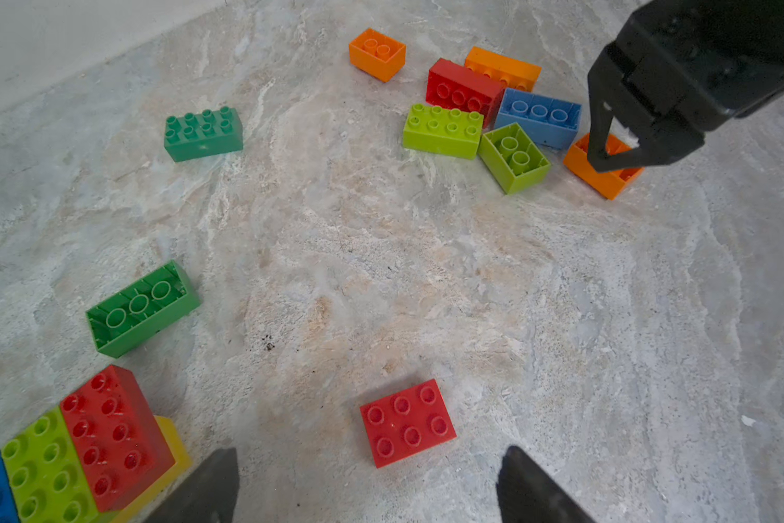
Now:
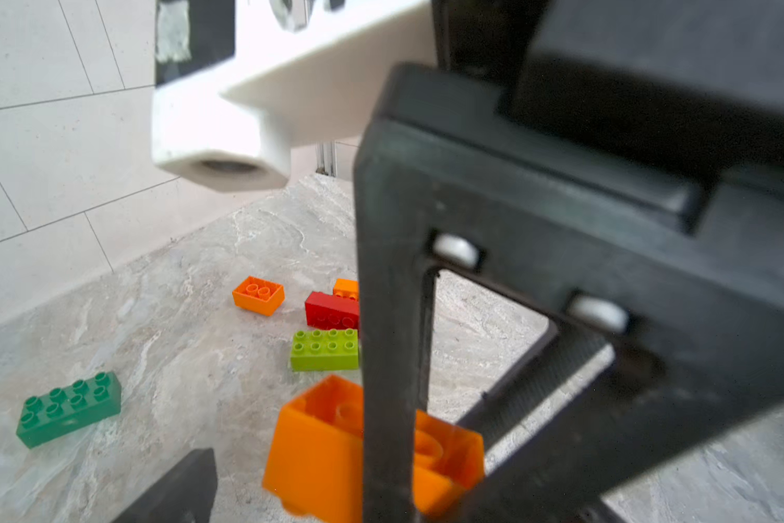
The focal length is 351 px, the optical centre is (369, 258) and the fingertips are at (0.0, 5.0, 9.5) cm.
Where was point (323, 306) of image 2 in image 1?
[450, 79]
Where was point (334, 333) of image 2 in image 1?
[457, 114]
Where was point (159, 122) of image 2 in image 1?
out of view
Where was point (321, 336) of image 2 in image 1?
[441, 114]
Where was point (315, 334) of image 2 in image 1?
[435, 111]
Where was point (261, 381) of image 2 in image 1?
[370, 150]
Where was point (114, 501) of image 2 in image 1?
[243, 220]
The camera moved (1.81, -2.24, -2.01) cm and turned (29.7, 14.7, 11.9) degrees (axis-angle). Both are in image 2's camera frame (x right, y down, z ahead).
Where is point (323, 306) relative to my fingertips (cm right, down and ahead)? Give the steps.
Same point in image 1: (450, 79)
Lens distortion: small, but non-square pixels can throw off triangulation
Depth ≈ 35.1 cm
Right of the camera ≈ -4.6 cm
Down from the camera ≈ 4.5 cm
Offset = (right, down, depth) - fingertips = (-4.6, 4.5, 35.1) - (0.0, 5.0, 9.5) = (-4.6, -0.5, 25.6) cm
Between the fingers? no
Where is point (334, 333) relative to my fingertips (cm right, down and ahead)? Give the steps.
Same point in image 1: (457, 114)
Lens distortion: small, but non-square pixels can throw off triangulation
Depth ≈ 33.4 cm
Right of the camera ≈ -3.3 cm
Down from the camera ≈ 6.7 cm
Offset = (right, down, depth) - fingertips = (-3.3, 6.7, 33.4) - (0.0, 5.0, 9.5) = (-3.3, 1.7, 23.9) cm
Between the fingers? no
